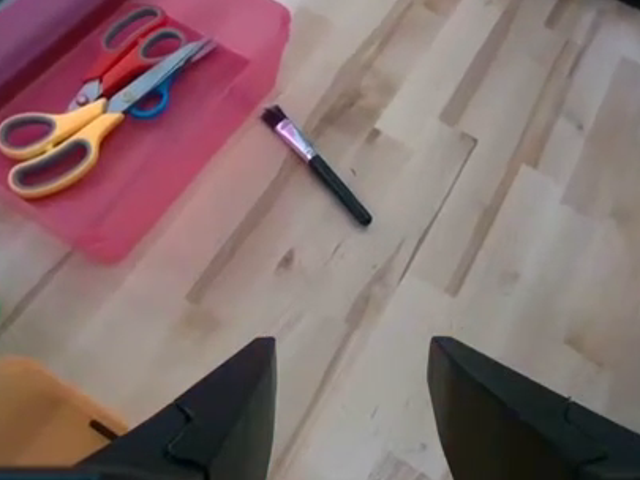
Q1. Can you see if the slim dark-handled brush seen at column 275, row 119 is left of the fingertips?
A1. yes

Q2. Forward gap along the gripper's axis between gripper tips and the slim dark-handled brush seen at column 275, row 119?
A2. 36.6 cm

